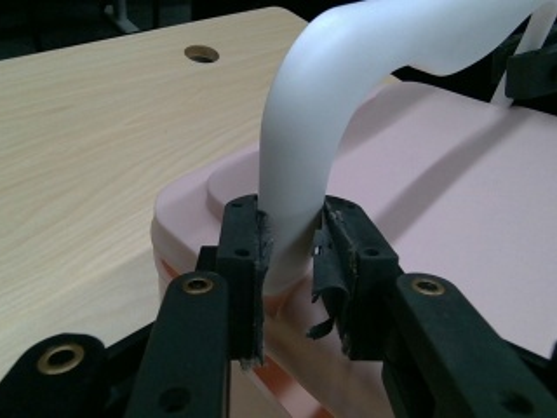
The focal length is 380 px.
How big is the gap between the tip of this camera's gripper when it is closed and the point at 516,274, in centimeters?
7.7

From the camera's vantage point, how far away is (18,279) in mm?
266

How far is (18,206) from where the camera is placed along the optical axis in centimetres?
30.5

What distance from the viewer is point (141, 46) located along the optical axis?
0.507 metres

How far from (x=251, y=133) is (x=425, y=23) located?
0.356 m

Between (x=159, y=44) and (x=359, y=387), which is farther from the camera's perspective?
(x=159, y=44)

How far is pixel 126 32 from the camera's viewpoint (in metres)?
1.698

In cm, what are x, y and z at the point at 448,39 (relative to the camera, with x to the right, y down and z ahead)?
(4.4, -4.4, 9.9)

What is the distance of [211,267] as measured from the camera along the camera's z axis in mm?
88

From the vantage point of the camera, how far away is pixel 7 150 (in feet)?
1.113

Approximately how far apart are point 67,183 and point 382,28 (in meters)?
0.326

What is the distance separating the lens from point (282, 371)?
123 millimetres

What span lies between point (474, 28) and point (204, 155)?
12.58 inches

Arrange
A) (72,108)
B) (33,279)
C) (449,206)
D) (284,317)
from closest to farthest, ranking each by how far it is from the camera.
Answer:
(284,317)
(449,206)
(33,279)
(72,108)

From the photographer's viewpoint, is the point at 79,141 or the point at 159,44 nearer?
the point at 79,141

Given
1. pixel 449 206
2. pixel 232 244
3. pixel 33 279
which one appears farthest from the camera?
pixel 33 279

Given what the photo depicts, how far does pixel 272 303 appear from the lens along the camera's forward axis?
0.379 feet

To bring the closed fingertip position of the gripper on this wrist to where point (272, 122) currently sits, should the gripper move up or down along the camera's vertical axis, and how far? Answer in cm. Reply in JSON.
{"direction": "up", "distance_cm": 2.8}

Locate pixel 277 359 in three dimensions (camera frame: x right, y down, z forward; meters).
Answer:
(0.000, 0.046, 0.115)

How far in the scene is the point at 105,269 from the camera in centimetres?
28.8

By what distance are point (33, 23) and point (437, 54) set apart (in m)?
1.360

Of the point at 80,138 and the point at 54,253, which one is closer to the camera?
the point at 54,253

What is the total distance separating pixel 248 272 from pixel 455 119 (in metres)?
0.188

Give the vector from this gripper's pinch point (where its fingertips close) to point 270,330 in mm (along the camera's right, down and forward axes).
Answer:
(-6, 29, 1)

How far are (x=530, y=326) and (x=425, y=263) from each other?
0.114 ft

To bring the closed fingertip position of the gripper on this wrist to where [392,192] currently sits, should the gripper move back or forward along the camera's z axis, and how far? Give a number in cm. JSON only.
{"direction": "forward", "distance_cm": 5.8}

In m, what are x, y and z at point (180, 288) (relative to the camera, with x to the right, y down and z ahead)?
(-0.018, 0.015, 0.070)
